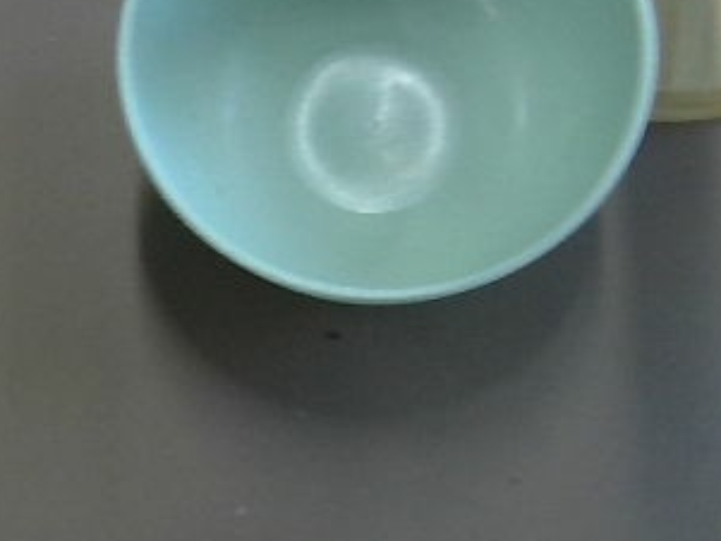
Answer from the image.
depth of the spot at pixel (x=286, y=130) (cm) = 32.9
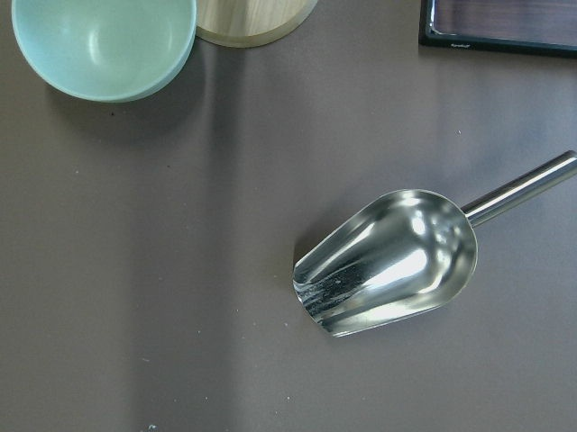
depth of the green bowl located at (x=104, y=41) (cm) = 34.7
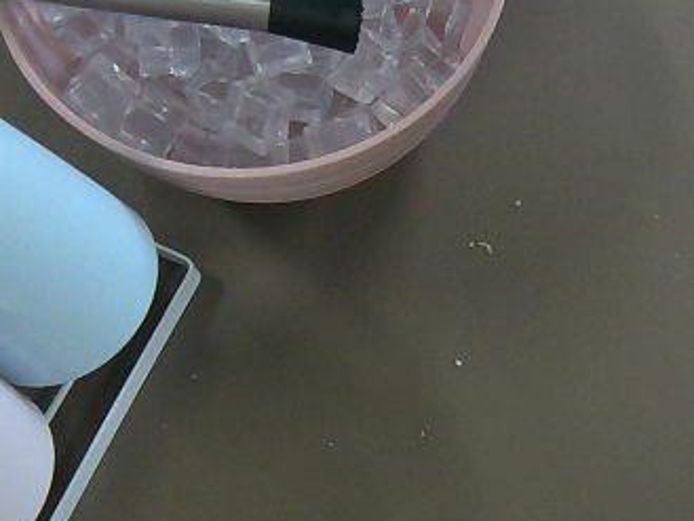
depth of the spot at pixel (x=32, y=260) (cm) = 31.2
